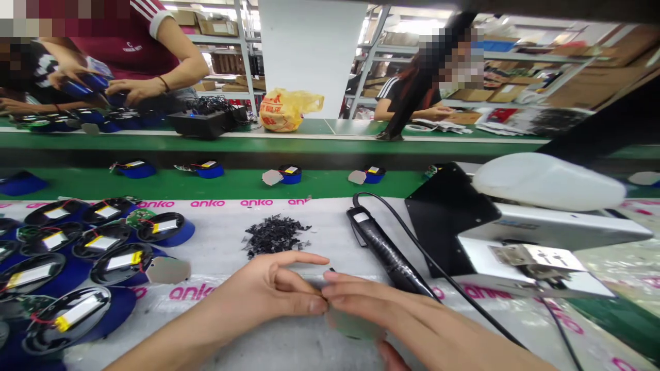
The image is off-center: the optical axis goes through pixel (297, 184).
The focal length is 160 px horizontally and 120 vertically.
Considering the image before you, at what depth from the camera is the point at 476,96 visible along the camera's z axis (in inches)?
65.58

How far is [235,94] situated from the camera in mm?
1572

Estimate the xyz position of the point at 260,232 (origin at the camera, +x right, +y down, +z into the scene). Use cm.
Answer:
(-6.1, 10.6, 26.8)

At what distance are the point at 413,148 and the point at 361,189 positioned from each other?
1.640ft

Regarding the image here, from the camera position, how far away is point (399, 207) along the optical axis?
1.071 ft

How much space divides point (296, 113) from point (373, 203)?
0.55 metres

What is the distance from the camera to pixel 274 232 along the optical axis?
26.2 cm

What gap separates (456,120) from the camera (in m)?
1.73

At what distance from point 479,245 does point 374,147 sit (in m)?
0.58

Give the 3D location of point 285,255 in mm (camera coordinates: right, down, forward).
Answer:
(-14, 107, 183)

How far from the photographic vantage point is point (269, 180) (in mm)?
351

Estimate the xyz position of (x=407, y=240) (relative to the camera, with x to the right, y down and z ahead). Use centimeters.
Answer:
(18.6, 12.7, 27.2)

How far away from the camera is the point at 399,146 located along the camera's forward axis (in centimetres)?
69.0

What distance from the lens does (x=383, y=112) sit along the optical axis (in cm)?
92.0

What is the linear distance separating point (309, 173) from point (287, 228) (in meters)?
0.23

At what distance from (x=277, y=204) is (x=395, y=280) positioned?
0.770ft

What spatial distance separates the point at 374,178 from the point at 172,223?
0.43m

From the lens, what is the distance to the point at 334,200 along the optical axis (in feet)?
1.12
